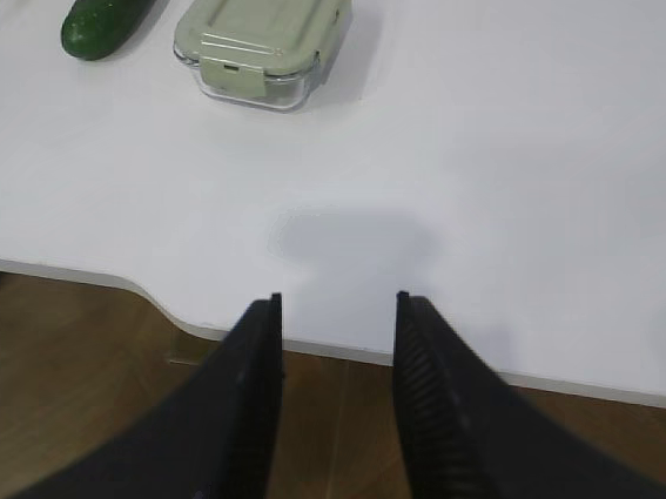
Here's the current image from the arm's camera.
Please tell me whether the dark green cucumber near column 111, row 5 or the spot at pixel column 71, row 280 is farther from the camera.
The dark green cucumber near column 111, row 5

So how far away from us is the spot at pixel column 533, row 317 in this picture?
34.5 cm

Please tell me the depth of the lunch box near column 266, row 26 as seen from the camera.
39.6 cm

